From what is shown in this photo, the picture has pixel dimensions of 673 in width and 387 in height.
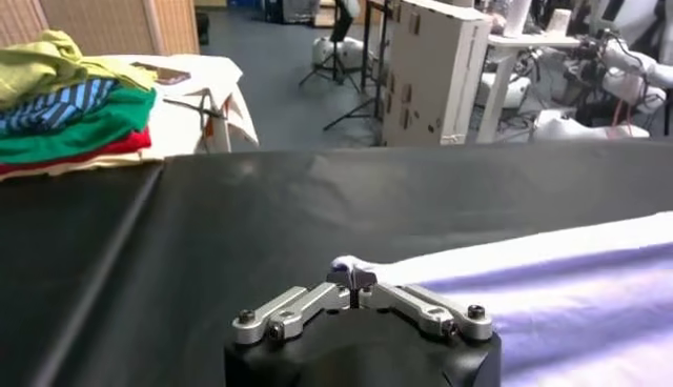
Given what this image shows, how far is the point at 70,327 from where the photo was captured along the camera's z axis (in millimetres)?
285

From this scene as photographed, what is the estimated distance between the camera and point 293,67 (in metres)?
3.633

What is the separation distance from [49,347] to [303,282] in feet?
0.678

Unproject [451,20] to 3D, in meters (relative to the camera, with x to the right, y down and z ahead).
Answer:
(0.396, -0.600, 1.184)

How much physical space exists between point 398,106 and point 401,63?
8.36 inches

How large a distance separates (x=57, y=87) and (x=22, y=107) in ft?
0.167

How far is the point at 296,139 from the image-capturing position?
2.311m

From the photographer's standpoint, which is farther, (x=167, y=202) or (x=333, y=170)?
(x=333, y=170)

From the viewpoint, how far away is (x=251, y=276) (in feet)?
1.102

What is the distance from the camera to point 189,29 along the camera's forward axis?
2.108 m

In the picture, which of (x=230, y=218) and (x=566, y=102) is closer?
(x=230, y=218)

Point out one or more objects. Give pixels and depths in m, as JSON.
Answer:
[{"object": "shirt", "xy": [548, 273], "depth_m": 0.260}]

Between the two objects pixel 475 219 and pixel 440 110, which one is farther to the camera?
pixel 440 110

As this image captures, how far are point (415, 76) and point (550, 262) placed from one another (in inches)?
54.69

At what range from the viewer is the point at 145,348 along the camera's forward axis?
27.2cm

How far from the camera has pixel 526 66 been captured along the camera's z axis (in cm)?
201.6

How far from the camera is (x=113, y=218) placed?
0.398m

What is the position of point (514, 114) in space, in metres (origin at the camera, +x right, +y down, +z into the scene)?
(1.446, -0.656, 2.793)
